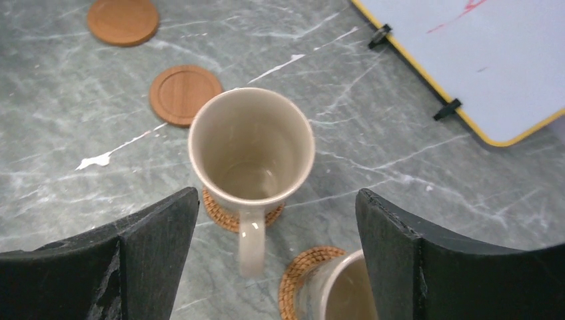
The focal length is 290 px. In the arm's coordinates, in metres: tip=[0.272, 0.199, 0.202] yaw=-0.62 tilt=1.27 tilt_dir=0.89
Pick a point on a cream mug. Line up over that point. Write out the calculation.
Cream mug: at (252, 149)
Spot straight below the gripper: (265, 218)
Gap right in the picture ≈ -0.010 m
Gap up in the picture ≈ 0.086 m
Picture right, in the arm's axes = (cos(yaw), sin(yaw)) = (cos(-0.62), sin(-0.62)) = (0.814, -0.581)
Picture up, in the arm's axes = (-sin(yaw), cos(yaw)) = (0.581, 0.814)
Move = gap right * picture right + gap up * picture up = -0.010 * (0.814, -0.581) + 0.086 * (0.581, 0.814) = (0.042, 0.076) m
New position = tip + move = (0.272, 0.199) + (0.042, 0.076) = (0.314, 0.275) m
Length of the move = sqrt(0.042^2 + 0.076^2) = 0.087 m
Lined up to begin with (within 0.02 m)? 0.087 >= 0.02, so no
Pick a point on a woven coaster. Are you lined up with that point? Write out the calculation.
Woven coaster: at (316, 255)
Spot straight below the gripper: (265, 218)
Gap right in the picture ≈ 0.070 m
Gap up in the picture ≈ -0.015 m
Picture right, in the arm's axes = (cos(yaw), sin(yaw)) = (cos(-0.62), sin(-0.62)) = (0.814, -0.581)
Picture up, in the arm's axes = (-sin(yaw), cos(yaw)) = (0.581, 0.814)
Move = gap right * picture right + gap up * picture up = 0.070 * (0.814, -0.581) + (-0.015) * (0.581, 0.814) = (0.048, -0.053) m
New position = tip + move = (0.272, 0.199) + (0.048, -0.053) = (0.320, 0.146) m
Length of the move = sqrt(0.048^2 + (-0.053)^2) = 0.072 m
Lined up (within 0.02 m)? 0.072 >= 0.02, so no
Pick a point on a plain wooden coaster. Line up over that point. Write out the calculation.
Plain wooden coaster: at (122, 20)
Spot straight below the gripper: (265, 218)
Gap right in the picture ≈ -0.194 m
Gap up in the picture ≈ 0.285 m
Picture right, in the arm's axes = (cos(yaw), sin(yaw)) = (cos(-0.62), sin(-0.62)) = (0.814, -0.581)
Picture up, in the arm's axes = (-sin(yaw), cos(yaw)) = (0.581, 0.814)
Move = gap right * picture right + gap up * picture up = -0.194 * (0.814, -0.581) + 0.285 * (0.581, 0.814) = (0.008, 0.345) m
New position = tip + move = (0.272, 0.199) + (0.008, 0.345) = (0.280, 0.544) m
Length of the move = sqrt(0.008^2 + 0.345^2) = 0.345 m
Lined up to begin with (within 0.02 m)? 0.345 >= 0.02, so no
